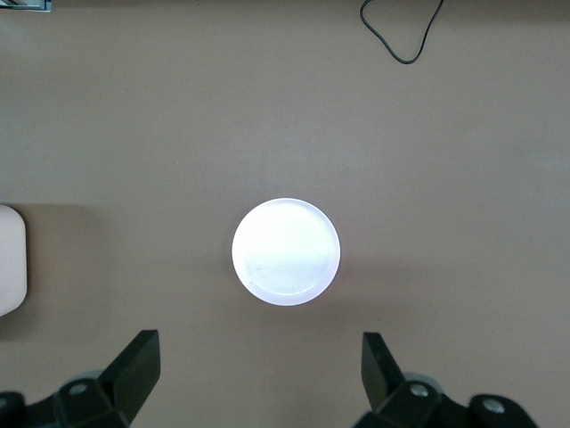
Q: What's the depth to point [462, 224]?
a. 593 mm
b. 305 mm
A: a.
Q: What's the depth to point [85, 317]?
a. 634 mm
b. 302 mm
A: a.
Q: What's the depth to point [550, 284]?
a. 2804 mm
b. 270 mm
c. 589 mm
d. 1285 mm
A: c.
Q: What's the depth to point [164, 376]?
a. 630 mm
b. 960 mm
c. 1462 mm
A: a.
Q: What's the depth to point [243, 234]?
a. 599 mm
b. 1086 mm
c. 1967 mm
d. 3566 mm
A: a.
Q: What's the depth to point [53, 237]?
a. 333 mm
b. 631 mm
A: b.
